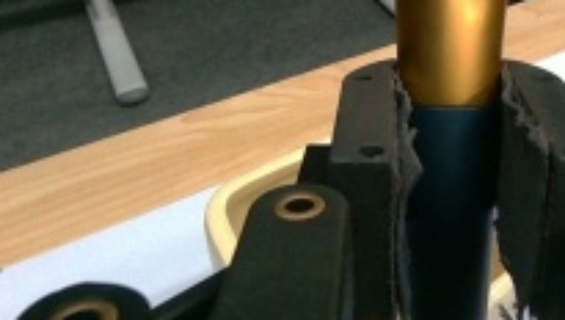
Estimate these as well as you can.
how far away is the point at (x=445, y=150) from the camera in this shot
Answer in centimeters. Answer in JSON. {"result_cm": 9.1}
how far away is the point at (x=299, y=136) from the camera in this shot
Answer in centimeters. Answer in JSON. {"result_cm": 40.2}
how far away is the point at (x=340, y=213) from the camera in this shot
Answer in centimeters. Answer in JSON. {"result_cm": 7.0}
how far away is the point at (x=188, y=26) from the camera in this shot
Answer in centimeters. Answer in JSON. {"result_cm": 166.9}
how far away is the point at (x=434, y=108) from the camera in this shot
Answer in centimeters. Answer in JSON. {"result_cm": 9.1}
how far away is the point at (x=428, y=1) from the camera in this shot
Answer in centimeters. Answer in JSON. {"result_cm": 8.5}
